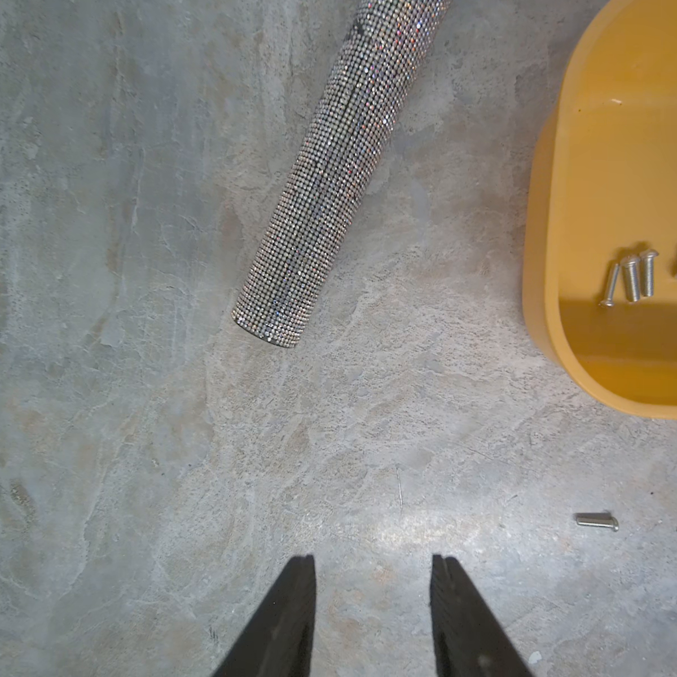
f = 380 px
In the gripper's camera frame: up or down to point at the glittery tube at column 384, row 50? Up.
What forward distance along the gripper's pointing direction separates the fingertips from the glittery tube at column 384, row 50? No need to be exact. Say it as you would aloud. Fifteen centimetres.
